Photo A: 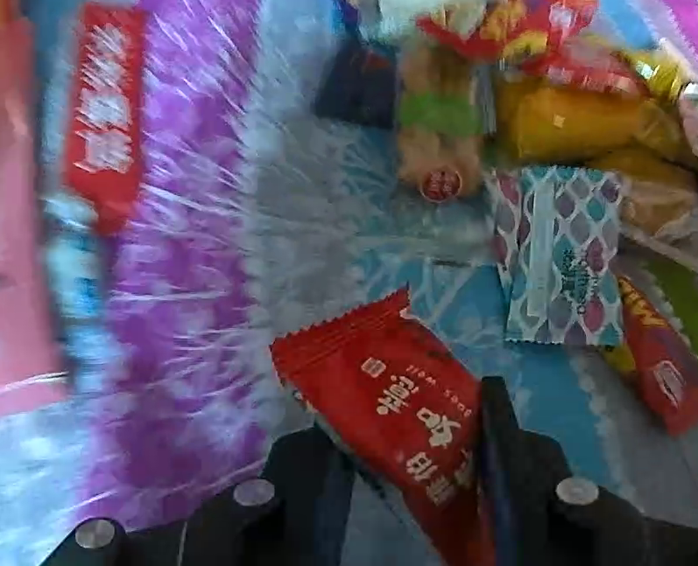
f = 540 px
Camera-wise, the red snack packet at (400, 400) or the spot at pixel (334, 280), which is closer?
red snack packet at (400, 400)
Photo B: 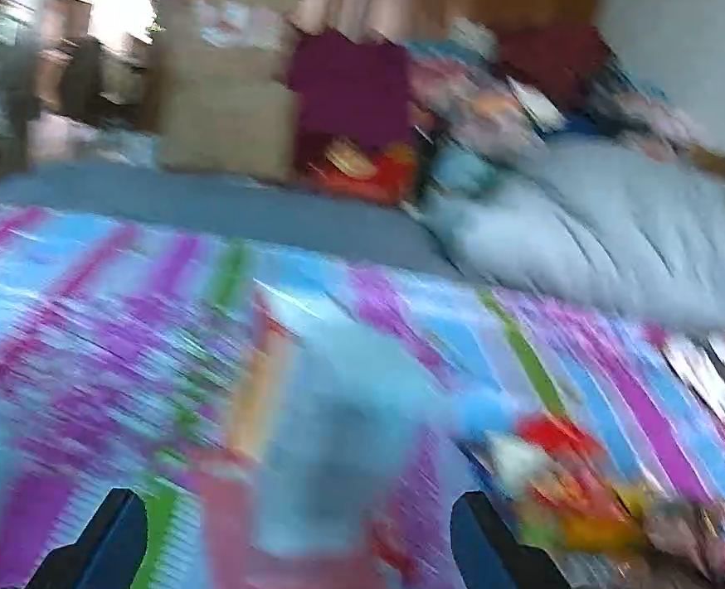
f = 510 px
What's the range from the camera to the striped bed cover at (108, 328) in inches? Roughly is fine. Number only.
20
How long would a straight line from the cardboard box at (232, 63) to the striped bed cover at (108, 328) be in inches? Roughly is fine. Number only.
52
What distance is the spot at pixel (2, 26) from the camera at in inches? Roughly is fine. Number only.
59
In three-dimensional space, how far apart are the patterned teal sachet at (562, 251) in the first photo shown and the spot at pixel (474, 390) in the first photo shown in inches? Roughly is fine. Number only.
4
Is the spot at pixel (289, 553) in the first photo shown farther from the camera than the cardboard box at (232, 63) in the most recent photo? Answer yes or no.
no
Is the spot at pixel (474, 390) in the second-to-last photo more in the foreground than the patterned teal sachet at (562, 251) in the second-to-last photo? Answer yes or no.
yes
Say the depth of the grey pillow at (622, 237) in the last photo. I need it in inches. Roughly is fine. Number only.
40
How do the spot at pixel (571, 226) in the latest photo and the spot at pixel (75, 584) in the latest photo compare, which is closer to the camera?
spot at pixel (75, 584) in the latest photo
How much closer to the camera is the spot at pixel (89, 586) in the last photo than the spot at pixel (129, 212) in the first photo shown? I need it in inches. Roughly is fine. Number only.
4
